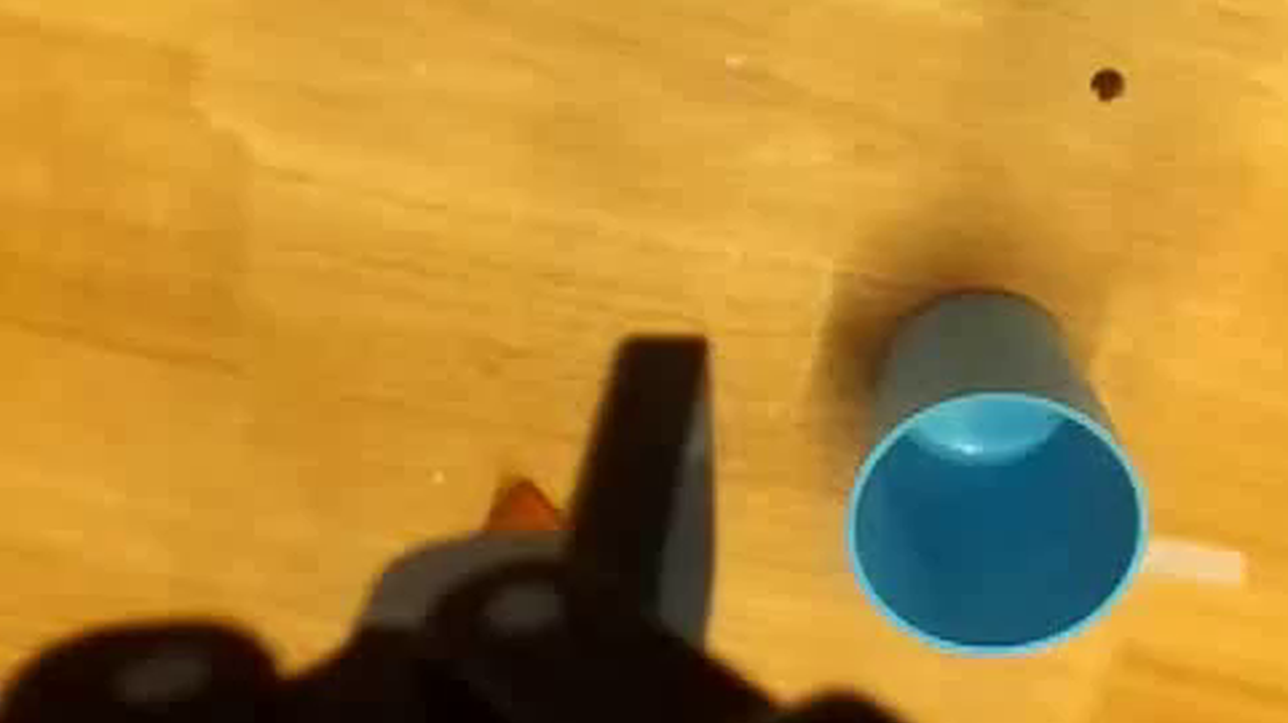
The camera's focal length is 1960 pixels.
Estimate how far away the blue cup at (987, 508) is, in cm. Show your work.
Actual span ≈ 9.9 cm
Edges: (897, 329), (1056, 645)
Span in pixels = √((1056 - 897)² + (645 - 329)²) = 354 px
Depth = focal length × actual span / span in pixels = 1960 × 9.9 / 354 = 54.8 cm
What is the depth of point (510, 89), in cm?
54.9
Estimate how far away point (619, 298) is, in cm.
57.2
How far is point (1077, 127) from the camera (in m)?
0.551
